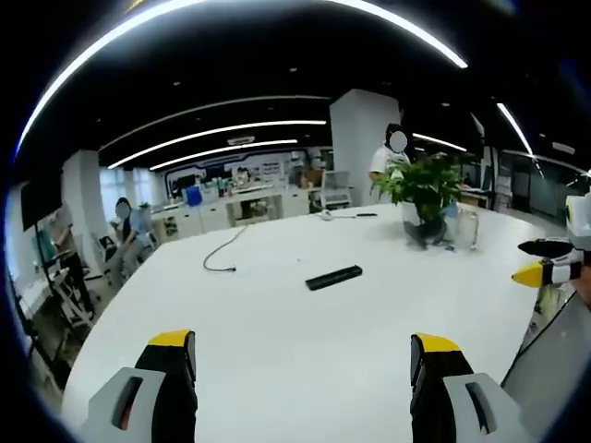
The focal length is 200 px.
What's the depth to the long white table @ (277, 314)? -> That's 37.4 centimetres.
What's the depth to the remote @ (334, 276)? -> That's 47.8 centimetres.
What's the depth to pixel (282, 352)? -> That's 28.0 centimetres.
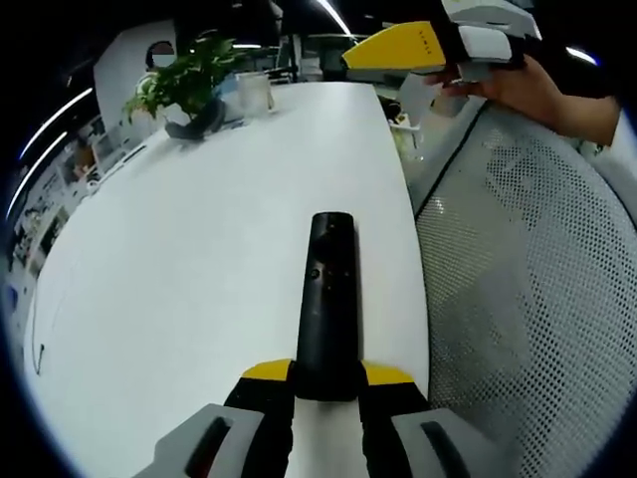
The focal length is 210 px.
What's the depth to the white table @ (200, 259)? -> That's 17.7 centimetres.
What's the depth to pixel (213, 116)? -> That's 39.9 centimetres.
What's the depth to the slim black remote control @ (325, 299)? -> That's 12.7 centimetres.
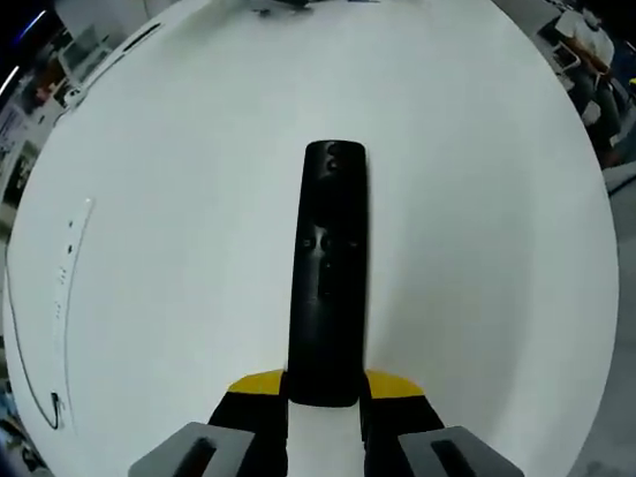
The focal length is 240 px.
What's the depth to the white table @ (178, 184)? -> That's 17.0 centimetres.
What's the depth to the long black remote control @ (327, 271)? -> That's 11.6 centimetres.
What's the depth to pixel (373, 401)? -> That's 7.3 centimetres.
